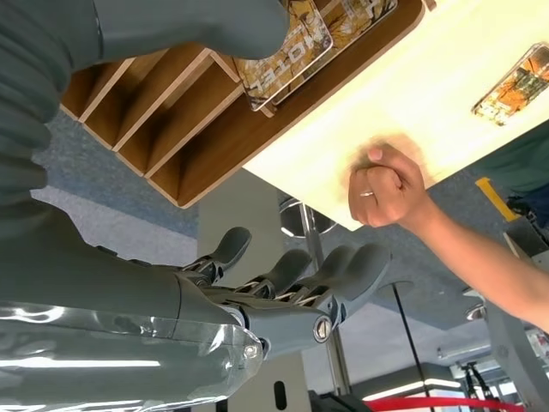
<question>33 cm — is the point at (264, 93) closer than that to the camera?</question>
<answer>Yep.</answer>
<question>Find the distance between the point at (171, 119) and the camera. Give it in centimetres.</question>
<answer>The camera is 25.5 cm from the point at (171, 119).</answer>
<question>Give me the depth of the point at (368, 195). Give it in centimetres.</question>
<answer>It's 43.1 cm away.</answer>
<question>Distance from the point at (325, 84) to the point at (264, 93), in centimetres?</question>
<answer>approx 3.1 cm</answer>
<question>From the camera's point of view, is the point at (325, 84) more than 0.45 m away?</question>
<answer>Nope.</answer>
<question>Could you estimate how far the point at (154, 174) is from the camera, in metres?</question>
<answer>0.260 m from the camera.</answer>
